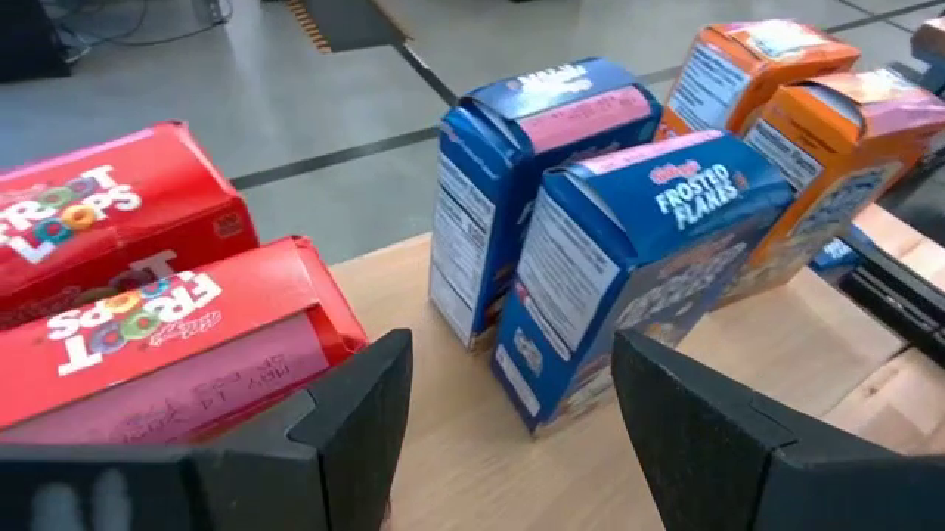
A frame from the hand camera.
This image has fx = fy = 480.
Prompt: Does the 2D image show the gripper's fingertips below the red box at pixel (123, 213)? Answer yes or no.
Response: yes

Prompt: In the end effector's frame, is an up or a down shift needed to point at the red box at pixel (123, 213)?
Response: up

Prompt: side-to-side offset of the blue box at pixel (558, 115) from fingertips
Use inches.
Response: right 0.7 inches

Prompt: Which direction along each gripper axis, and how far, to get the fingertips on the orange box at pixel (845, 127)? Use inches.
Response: right 5.2 inches; up 1.8 inches; forward 3.7 inches

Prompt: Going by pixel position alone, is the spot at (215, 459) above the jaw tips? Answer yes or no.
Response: no

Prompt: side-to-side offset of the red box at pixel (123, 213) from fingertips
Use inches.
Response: left 3.7 inches

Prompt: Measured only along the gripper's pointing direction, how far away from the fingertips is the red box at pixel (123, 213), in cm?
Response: 1.2 centimeters

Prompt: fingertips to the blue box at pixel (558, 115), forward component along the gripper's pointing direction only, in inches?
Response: 2.6 inches

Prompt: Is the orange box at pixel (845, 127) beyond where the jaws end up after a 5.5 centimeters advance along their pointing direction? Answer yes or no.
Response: yes

